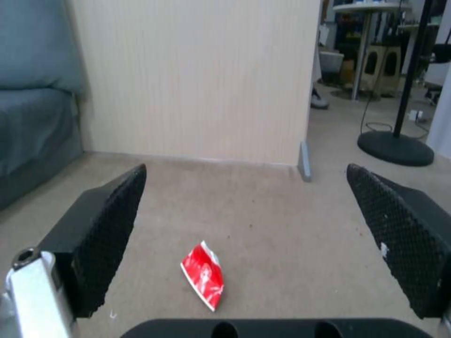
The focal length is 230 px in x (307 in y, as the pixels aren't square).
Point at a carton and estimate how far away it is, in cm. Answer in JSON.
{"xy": [203, 276], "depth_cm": 60.4}
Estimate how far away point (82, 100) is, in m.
1.239
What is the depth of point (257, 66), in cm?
107.5
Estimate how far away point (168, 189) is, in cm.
101.9
